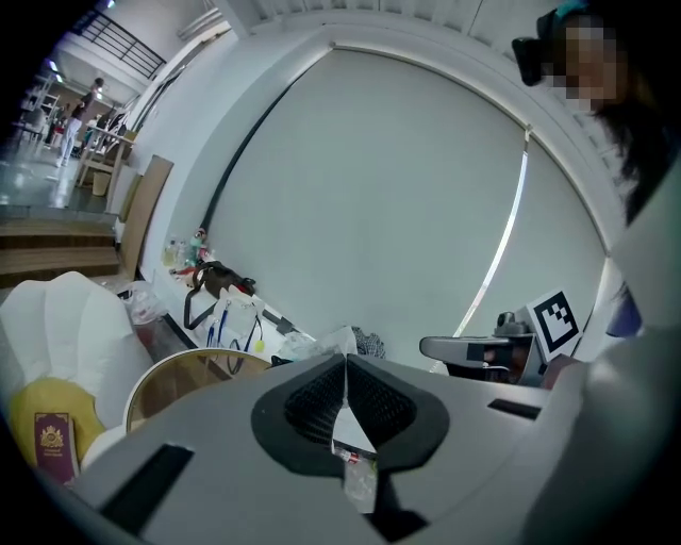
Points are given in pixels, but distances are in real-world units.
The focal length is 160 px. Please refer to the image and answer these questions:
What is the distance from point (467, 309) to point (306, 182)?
3.604ft

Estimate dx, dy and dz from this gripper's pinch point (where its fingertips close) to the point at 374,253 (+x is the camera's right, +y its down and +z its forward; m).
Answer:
(0.145, -0.151, 0.659)

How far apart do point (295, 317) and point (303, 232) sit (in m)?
0.474

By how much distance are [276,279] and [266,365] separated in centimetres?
46.1

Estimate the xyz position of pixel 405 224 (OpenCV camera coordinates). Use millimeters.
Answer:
(308, -242, 734)

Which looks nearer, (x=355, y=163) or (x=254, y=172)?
(x=355, y=163)

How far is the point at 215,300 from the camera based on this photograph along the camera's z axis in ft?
2.615

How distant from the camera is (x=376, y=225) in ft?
2.489

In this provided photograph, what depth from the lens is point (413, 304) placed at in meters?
0.751

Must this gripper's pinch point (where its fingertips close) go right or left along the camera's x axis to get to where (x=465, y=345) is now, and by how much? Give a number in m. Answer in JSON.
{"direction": "right", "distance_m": 0.136}

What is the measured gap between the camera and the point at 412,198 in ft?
2.362

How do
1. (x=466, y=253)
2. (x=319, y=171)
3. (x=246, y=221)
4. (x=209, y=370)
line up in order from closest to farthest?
1. (x=209, y=370)
2. (x=466, y=253)
3. (x=319, y=171)
4. (x=246, y=221)

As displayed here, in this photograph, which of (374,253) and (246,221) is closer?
(374,253)

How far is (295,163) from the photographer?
81.2 centimetres

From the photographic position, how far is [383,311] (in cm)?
77.8

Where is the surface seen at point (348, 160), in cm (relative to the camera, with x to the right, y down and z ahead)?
(3.1, -61.2, 75.9)

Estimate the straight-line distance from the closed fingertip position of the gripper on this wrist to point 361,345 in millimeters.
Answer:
633

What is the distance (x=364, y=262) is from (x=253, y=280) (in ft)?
2.043

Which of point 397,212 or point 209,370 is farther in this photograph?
point 397,212

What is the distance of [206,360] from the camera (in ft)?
1.536

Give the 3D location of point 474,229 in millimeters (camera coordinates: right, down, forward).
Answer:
(676, -229, 678)

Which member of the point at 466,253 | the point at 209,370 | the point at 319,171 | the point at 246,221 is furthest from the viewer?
the point at 246,221

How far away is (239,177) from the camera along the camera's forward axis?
2.917 feet

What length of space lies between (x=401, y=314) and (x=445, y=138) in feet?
3.340

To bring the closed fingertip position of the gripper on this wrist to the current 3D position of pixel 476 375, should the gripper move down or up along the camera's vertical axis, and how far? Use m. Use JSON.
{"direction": "down", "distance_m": 0.077}

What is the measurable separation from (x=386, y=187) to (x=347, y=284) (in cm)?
53.0

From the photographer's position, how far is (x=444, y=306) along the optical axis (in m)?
0.726
